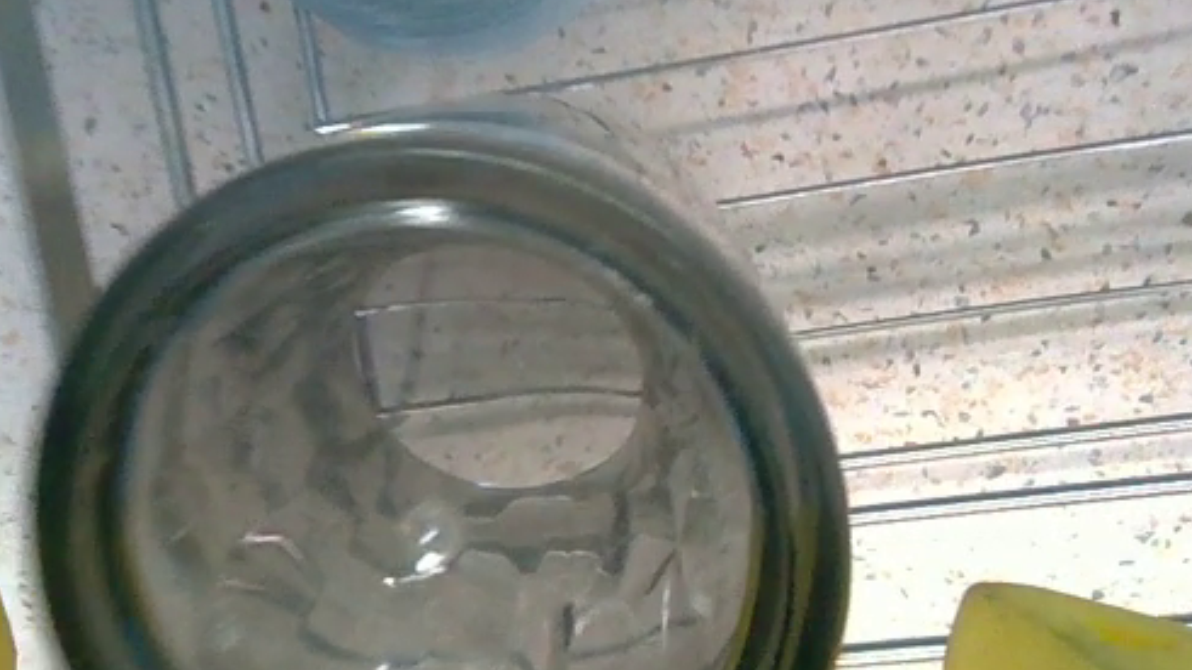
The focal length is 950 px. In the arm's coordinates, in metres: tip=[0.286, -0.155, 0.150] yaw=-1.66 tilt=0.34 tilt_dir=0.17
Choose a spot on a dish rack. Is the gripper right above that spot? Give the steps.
Dish rack: pixel (921, 6)
Going straight down, the gripper lands at: (471, 632)
Offset right in the image ≈ 0.086 m
Offset up in the image ≈ 0.078 m
Image right, in the arm's axes = (cos(yaw), sin(yaw)) = (cos(-1.66), sin(-1.66)) = (-0.089, -0.996)
Image up, in the arm's axes = (-sin(yaw), cos(yaw)) = (0.996, -0.089)
Move = offset right × image right + offset up × image up = 0.086 × (-0.089, -0.996) + 0.078 × (0.996, -0.089) = (0.070, -0.093) m
Target = tip + move = (0.286, -0.155) + (0.070, -0.093) = (0.356, -0.248) m
Length of the move = √(0.070² + (-0.093)²) = 0.116 m
Lined up (within 0.02 m)? 0.116 ≥ 0.02, so no
